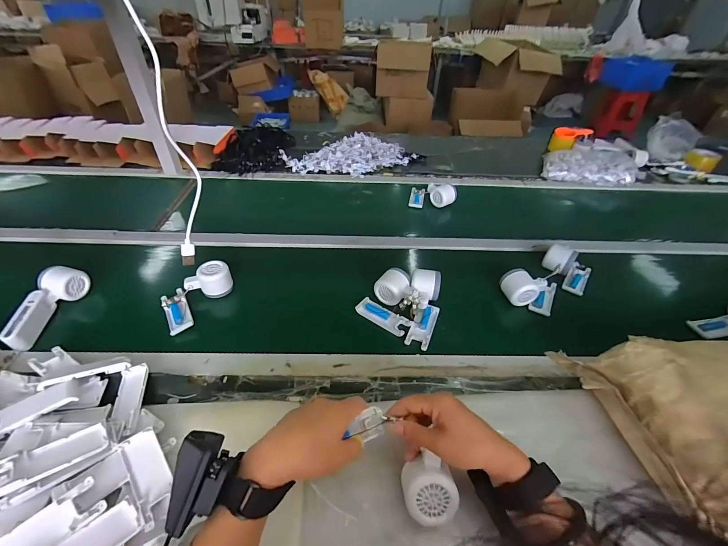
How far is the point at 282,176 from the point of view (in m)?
1.040

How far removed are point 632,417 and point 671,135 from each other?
1.277 meters

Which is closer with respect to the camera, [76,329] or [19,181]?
[76,329]

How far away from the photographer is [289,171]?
1068mm

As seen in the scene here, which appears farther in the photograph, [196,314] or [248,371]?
[196,314]

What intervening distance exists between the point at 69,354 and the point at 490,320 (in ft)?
2.365

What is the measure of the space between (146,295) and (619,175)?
1.329 metres

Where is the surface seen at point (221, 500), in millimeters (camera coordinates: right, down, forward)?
(-113, 180, 257)

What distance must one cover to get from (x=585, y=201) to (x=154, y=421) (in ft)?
4.242

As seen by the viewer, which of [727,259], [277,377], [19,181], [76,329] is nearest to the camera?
[277,377]

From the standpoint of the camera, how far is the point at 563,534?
0.309m

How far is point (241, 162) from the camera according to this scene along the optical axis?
1.061 m

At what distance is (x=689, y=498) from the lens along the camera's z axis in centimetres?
33.4

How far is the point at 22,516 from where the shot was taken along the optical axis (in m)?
0.339

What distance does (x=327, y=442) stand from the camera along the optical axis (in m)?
0.304

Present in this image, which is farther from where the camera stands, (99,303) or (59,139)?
(59,139)

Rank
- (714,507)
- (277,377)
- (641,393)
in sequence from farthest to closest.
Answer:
(277,377) → (641,393) → (714,507)

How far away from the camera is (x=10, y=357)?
513 millimetres

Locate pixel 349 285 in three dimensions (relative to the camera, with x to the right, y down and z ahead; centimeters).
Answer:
(-3.9, 3.2, 85.7)

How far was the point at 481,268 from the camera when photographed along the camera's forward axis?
68.8cm

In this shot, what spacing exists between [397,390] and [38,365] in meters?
0.526

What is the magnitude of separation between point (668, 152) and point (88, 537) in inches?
70.60

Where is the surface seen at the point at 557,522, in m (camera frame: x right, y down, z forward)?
(0.186, 0.239, 0.314)
